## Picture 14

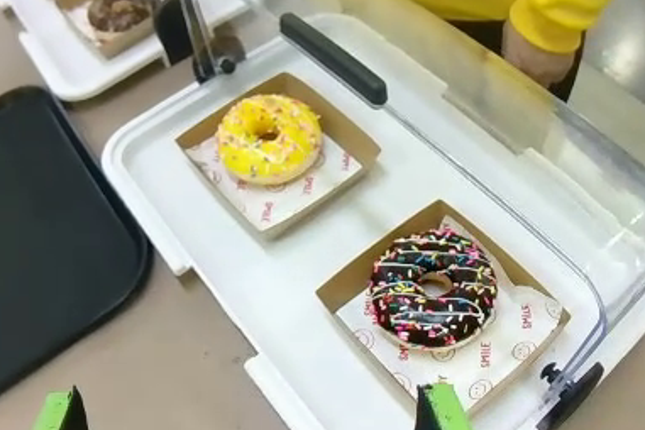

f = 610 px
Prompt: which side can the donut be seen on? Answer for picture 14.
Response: right

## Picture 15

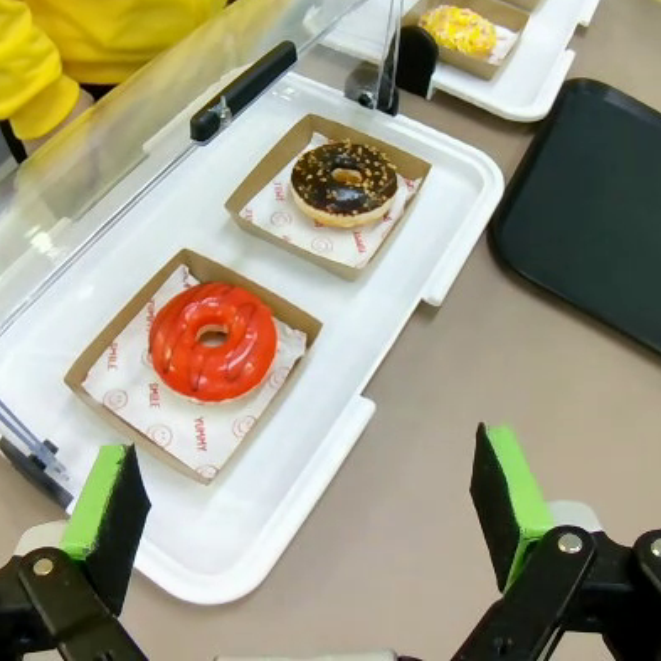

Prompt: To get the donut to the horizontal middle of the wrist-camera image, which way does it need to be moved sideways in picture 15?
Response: right

